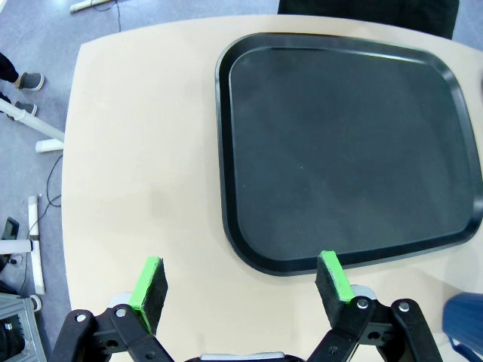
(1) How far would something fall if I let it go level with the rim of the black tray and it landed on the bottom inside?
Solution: 1.1 centimeters
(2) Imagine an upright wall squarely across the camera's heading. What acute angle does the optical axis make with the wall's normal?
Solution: 81 degrees
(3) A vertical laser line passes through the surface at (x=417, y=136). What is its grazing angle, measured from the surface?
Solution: 90 degrees
